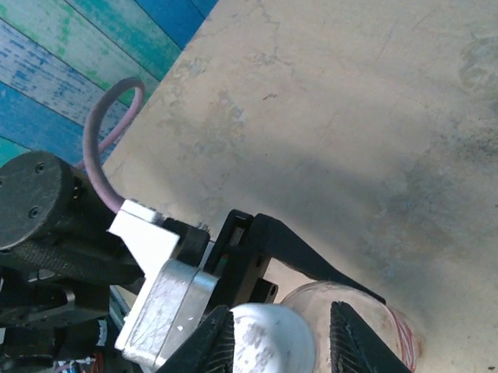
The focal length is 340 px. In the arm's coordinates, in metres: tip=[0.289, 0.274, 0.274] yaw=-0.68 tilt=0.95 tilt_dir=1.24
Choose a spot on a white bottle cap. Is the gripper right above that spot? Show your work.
White bottle cap: at (264, 351)
Where the gripper would land: (307, 324)
Offset right in the picture ≈ -0.011 m
Offset up in the picture ≈ -0.007 m
Picture right, in the arm's axes = (cos(yaw), sin(yaw)) = (cos(-0.68), sin(-0.68)) = (0.778, -0.629)
Picture up, in the arm's axes = (-sin(yaw), cos(yaw)) = (0.629, 0.778)
Move = offset right * picture right + offset up * picture up = -0.011 * (0.778, -0.629) + (-0.007) * (0.629, 0.778) = (-0.013, 0.001) m
Goal = tip + move = (0.289, 0.274) + (-0.013, 0.001) = (0.276, 0.275) m
Length of the move = sqrt((-0.013)^2 + 0.001^2) = 0.013 m
Lined up (within 0.02 m)? 0.013 < 0.02, so yes
